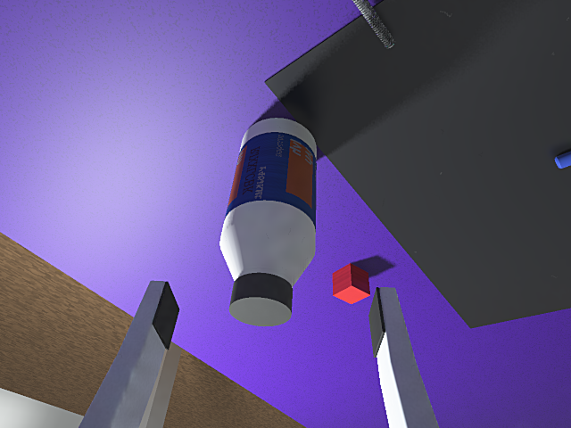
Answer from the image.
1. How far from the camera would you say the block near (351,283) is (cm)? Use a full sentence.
The block near (351,283) has a depth from the camera of 34.5 centimeters.
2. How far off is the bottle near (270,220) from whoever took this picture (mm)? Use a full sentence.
Relative to the camera, the bottle near (270,220) sits at a depth of 185 millimeters.
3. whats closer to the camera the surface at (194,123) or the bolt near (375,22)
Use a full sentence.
Of the surface at (194,123) and the bolt near (375,22), the camera is closer to the bolt near (375,22).
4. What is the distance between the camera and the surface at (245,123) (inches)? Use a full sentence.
From where the picture was taken, the surface at (245,123) is about 9.7 inches away.
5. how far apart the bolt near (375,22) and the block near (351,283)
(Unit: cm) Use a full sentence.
The real-world distance between the bolt near (375,22) and the block near (351,283) is approximately 22.5 centimeters.
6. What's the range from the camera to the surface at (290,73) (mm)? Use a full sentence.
The estimated depth of the surface at (290,73) from the camera is 218 millimeters.
